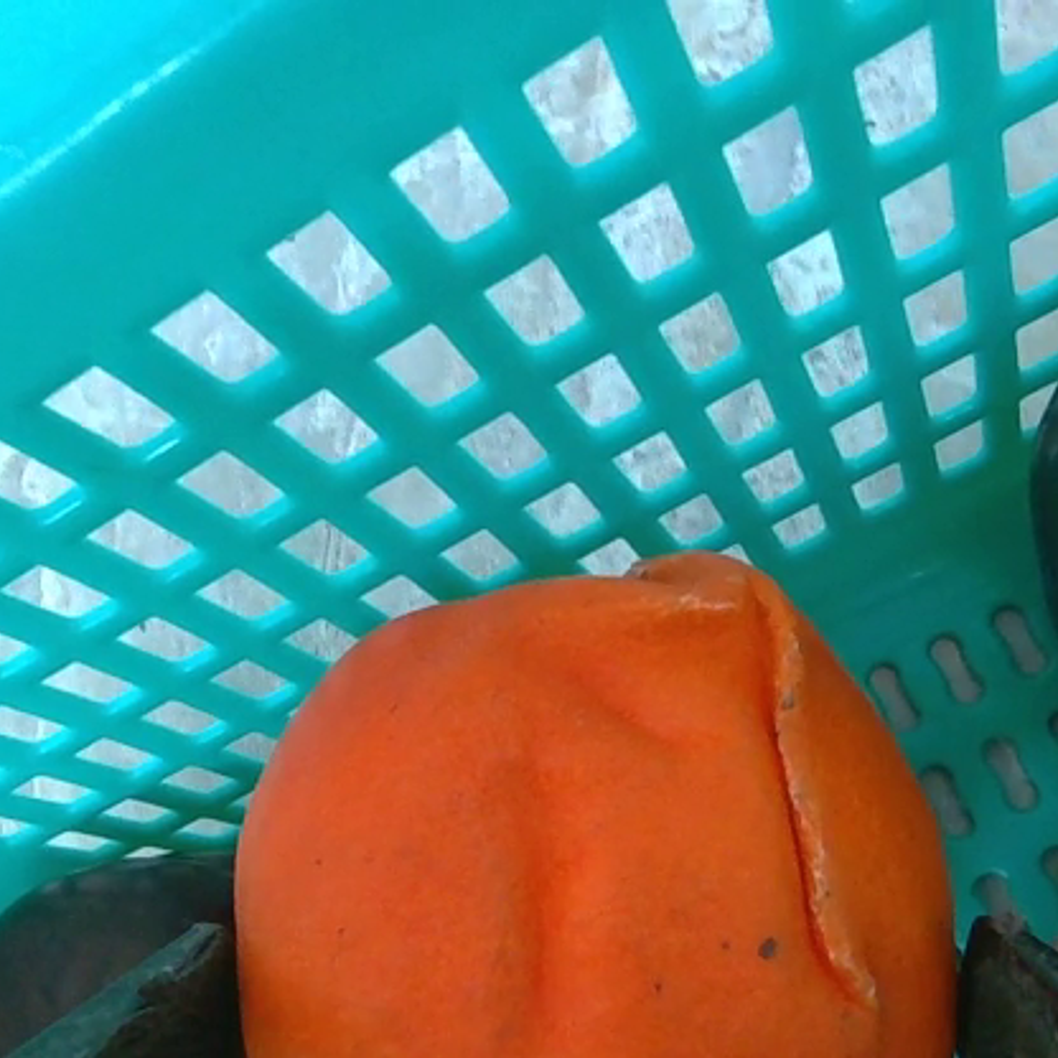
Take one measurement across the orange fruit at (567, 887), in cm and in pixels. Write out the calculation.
True size ≈ 6.5 cm
Edges: (235, 887), (947, 887)
Size in the image = 947 − 235 = 712 px
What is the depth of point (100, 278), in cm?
7.9
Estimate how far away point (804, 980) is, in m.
0.078
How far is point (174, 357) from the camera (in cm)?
8.7
